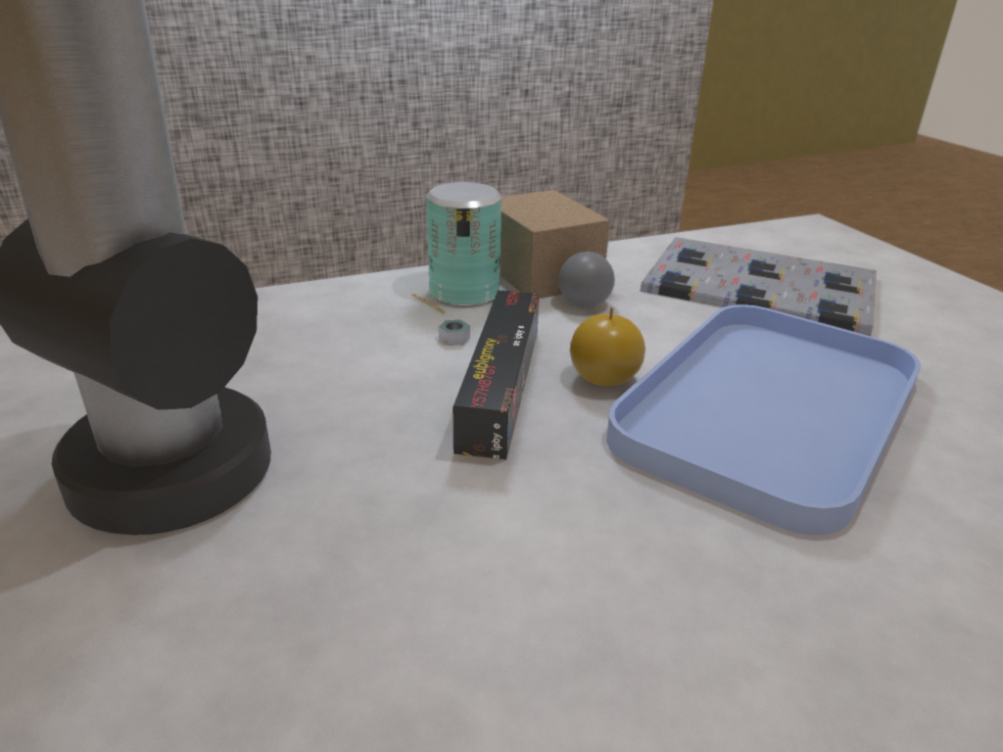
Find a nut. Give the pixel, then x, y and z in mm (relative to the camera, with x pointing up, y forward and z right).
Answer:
[453, 332], at (40, 682, -44)

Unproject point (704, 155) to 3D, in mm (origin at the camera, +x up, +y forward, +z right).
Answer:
(1298, 4362, 1194)

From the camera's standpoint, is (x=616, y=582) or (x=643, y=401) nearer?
(x=616, y=582)

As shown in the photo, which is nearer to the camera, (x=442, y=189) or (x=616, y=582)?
(x=616, y=582)

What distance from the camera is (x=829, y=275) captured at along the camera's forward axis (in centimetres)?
82.5

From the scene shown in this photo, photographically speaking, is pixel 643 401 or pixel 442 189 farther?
pixel 442 189

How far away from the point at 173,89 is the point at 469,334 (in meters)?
0.577

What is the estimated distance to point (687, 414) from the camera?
59.1cm

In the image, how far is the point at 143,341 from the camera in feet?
1.327

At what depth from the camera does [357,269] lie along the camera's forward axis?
1176 millimetres

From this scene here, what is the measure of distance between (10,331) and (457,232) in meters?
0.387

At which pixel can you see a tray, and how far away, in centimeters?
[768, 415], 59.3 centimeters

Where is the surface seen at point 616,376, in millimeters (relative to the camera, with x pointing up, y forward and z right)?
(0, 605, 94)

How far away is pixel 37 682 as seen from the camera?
373mm

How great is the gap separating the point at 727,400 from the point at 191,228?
0.797 m

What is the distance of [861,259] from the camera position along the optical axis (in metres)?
0.898

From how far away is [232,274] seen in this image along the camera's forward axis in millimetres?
446

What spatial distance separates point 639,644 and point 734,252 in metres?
0.597

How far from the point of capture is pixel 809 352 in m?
0.685
